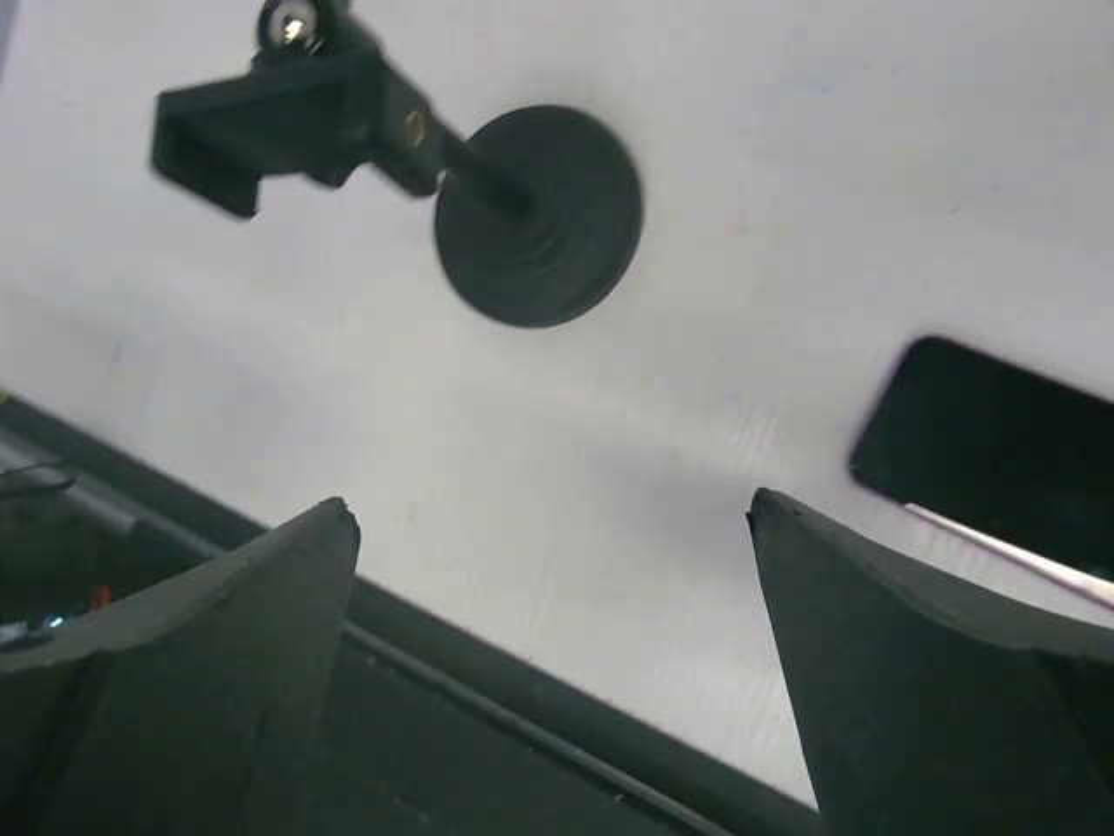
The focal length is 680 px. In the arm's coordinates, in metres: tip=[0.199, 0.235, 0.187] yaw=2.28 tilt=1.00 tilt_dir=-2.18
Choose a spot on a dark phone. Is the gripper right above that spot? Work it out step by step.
Dark phone: pixel (977, 439)
Where the gripper would land: (698, 489)
Gap right in the picture ≈ 0.113 m
Gap up in the picture ≈ 0.021 m
Picture right, in the arm's axes = (cos(yaw), sin(yaw)) = (cos(2.28), sin(2.28)) = (-0.651, 0.759)
Picture up, in the arm's axes = (-sin(yaw), cos(yaw)) = (-0.759, -0.651)
Move = gap right * picture right + gap up * picture up = 0.113 * (-0.651, 0.759) + 0.021 * (-0.759, -0.651) = (-0.090, 0.072) m
Target = tip + move = (0.199, 0.235) + (-0.090, 0.072) = (0.109, 0.307) m
Distance to move = sqrt((-0.090)^2 + 0.072^2) = 0.115 m
Lined up (within 0.02 m)? 0.115 >= 0.02, so no
